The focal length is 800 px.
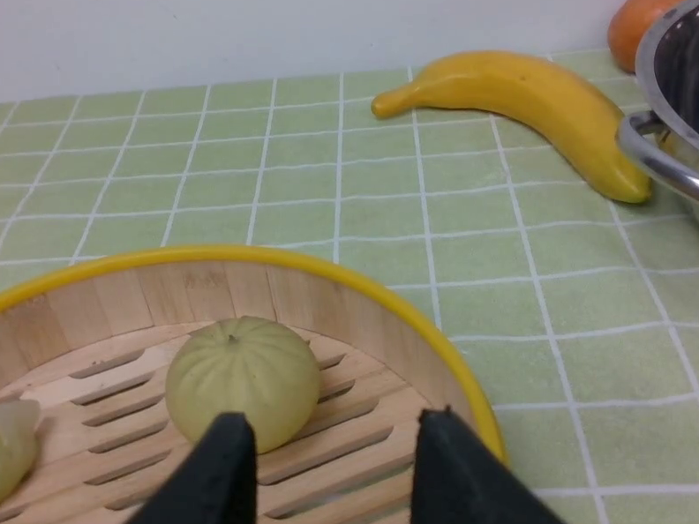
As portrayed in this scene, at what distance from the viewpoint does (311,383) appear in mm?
277

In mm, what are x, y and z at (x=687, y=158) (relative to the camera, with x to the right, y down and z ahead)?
(129, -40, 312)

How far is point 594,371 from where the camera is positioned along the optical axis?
0.319m

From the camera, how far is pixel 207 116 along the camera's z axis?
0.516 meters

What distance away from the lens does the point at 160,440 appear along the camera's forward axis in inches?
12.06

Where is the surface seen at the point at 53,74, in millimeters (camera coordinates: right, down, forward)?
(-203, -129, 542)

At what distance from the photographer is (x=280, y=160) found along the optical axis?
0.464 m

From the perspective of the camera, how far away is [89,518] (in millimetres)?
280

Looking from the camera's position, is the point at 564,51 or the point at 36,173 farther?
the point at 564,51

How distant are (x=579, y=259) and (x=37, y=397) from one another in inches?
9.75

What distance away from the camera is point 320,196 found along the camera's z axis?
43.2 cm

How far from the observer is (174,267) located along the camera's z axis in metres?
0.339

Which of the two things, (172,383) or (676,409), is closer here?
(172,383)

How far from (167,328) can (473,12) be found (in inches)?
11.83

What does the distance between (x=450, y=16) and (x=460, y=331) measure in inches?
10.32

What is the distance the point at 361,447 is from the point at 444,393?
0.036 metres

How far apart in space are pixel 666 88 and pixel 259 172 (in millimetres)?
215

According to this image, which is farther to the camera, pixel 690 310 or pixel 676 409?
pixel 690 310

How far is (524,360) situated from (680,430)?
0.062 m

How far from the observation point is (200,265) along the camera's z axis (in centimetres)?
33.8

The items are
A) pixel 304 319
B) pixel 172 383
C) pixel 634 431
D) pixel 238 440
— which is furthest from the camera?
pixel 304 319

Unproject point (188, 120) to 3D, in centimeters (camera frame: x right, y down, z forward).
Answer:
(-10.4, -9.2, 51.2)

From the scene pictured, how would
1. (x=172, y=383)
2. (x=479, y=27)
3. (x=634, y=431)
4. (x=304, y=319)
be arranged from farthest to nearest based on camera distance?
(x=479, y=27) → (x=304, y=319) → (x=634, y=431) → (x=172, y=383)
